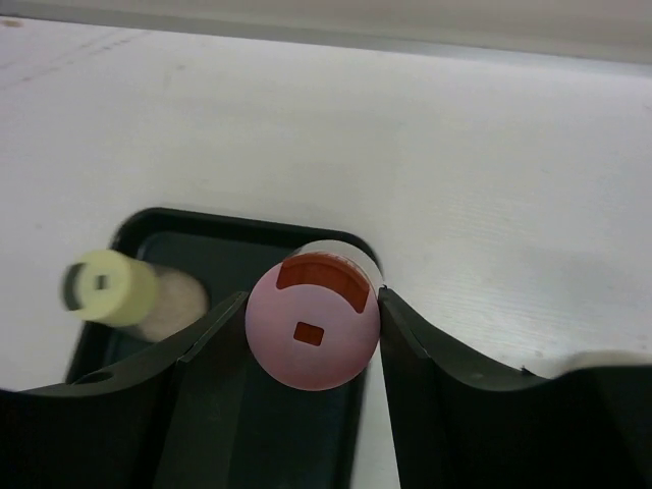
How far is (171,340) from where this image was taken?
0.097m

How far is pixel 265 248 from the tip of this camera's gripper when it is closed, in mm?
214

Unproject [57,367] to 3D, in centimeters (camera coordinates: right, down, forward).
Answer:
(-23.7, 10.5, 34.8)

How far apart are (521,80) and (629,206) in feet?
0.487

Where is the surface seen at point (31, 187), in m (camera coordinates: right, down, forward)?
(-0.304, -0.062, 0.405)

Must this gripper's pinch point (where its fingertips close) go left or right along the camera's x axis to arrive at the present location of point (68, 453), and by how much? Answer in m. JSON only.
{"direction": "left", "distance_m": 0.027}

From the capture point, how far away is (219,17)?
1.426ft

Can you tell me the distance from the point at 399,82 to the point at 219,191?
0.204 metres

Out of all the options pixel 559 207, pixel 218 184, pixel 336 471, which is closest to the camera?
pixel 336 471

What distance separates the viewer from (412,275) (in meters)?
0.335

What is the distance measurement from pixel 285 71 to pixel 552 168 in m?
0.272

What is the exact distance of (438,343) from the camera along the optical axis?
0.092 meters

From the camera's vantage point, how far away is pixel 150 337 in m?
0.324

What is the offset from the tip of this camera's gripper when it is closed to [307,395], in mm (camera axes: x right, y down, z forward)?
(-11, 98, 168)

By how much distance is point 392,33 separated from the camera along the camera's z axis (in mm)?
409

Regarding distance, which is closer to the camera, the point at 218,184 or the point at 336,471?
the point at 336,471

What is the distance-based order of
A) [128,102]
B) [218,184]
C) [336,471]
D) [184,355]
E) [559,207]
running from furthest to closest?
1. [128,102]
2. [218,184]
3. [559,207]
4. [336,471]
5. [184,355]

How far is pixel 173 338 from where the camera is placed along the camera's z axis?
0.324 feet

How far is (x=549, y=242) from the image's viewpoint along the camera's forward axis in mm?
330

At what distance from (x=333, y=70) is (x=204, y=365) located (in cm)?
37.6

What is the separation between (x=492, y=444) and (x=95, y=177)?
0.443 m

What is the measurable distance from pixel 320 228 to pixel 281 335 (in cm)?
20.9

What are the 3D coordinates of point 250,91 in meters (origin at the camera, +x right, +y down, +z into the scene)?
(-0.079, -0.160, 0.408)

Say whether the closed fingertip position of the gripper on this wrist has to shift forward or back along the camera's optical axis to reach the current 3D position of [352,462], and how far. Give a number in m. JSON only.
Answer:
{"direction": "forward", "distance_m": 0.141}

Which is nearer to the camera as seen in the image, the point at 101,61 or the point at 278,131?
the point at 278,131

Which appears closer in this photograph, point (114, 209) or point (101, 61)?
point (114, 209)

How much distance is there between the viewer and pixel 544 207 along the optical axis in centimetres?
33.9
